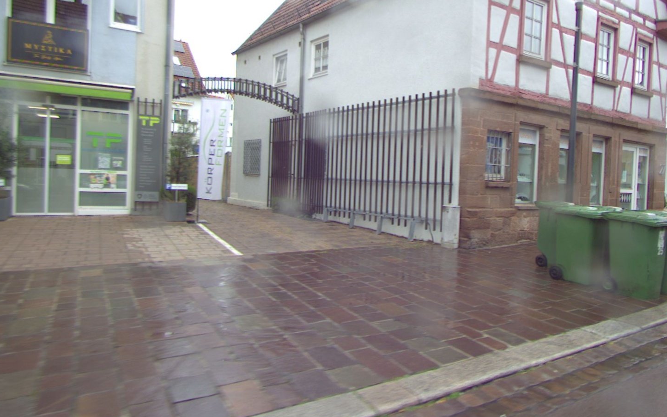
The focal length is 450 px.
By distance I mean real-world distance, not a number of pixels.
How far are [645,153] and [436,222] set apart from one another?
8104mm

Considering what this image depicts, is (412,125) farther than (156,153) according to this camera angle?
No

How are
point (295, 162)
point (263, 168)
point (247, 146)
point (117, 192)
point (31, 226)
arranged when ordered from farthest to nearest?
1. point (247, 146)
2. point (263, 168)
3. point (295, 162)
4. point (117, 192)
5. point (31, 226)

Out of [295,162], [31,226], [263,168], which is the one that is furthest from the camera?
[263,168]

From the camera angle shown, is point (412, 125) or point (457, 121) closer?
point (457, 121)

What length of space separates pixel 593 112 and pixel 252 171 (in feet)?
34.8

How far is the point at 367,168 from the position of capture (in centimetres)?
1099

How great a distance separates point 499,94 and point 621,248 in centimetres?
428

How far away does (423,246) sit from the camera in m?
9.75

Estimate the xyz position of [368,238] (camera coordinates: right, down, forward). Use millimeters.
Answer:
(730, 602, 9576)

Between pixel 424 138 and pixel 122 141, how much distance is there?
769 cm

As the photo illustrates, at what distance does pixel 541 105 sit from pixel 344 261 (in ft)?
19.5

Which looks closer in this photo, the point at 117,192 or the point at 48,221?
the point at 48,221

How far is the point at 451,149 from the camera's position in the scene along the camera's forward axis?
30.0ft

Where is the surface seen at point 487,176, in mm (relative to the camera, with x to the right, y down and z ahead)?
(3278, -653, 9632)

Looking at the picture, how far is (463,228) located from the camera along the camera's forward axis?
29.9 ft

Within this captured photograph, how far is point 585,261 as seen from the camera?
21.2 ft

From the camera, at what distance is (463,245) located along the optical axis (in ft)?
29.9

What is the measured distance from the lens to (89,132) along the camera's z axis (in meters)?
11.4

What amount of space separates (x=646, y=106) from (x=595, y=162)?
275 centimetres

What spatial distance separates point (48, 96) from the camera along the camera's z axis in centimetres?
1088

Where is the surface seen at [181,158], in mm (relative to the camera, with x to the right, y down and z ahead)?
(-3748, -1196, 11222)

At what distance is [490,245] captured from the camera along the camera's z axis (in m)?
9.35
